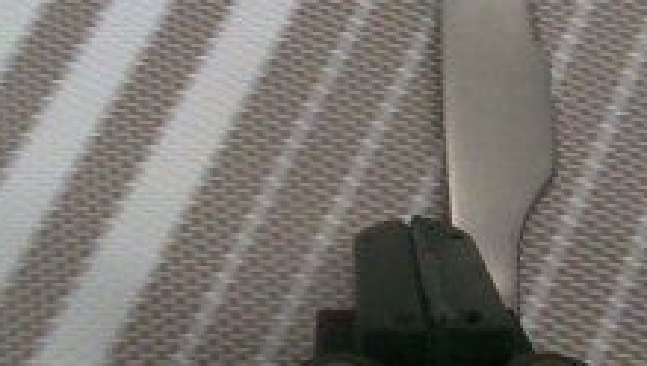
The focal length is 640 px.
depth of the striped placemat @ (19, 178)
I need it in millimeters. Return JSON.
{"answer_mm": 121}
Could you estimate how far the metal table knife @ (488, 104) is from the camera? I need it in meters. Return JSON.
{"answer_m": 0.118}
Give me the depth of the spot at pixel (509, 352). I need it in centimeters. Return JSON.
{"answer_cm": 7.4}
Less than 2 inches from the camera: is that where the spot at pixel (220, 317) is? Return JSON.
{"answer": false}
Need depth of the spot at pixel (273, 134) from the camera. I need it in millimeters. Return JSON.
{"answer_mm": 121}
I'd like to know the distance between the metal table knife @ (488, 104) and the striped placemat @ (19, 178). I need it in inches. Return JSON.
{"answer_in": 3.4}
